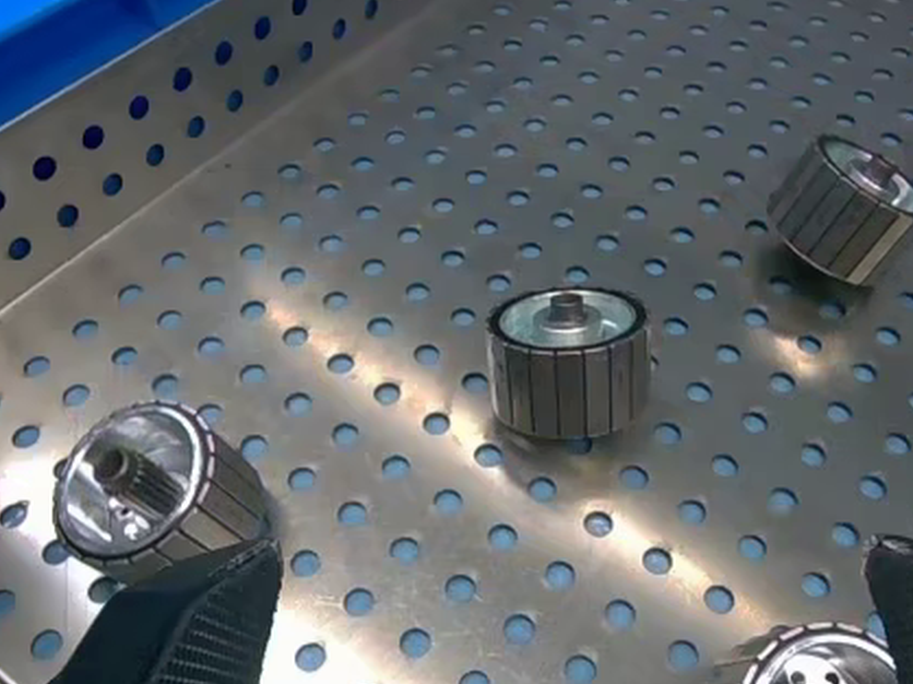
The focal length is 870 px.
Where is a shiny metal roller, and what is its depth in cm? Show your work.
Pixel: (844, 208)
Edges: (793, 167), (898, 252)
Size in the image = √((898 − 793)² + (252 − 167)²) = 135 px
Actual size ≈ 3.7 cm
Depth = focal length × actual size ÷ size in the image = 870 × 3.7 ÷ 135 = 23.8 cm
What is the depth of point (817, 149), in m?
0.23
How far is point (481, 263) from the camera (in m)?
0.25
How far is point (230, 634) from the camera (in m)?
0.09
